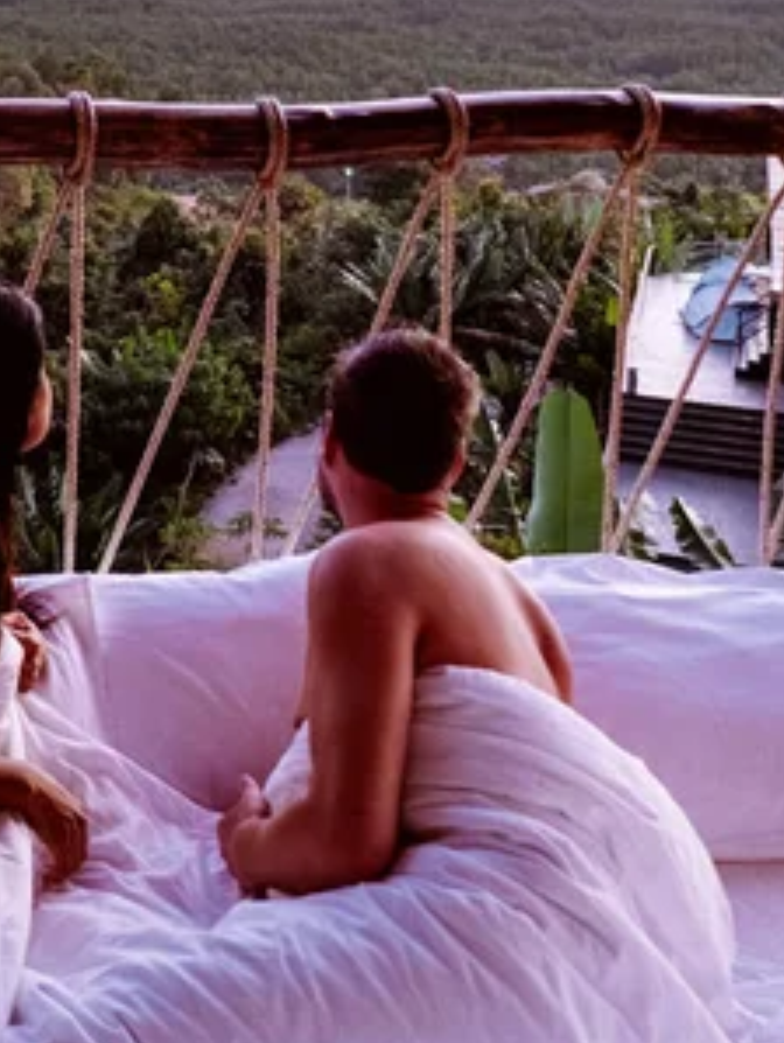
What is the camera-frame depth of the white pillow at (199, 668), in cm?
144.4
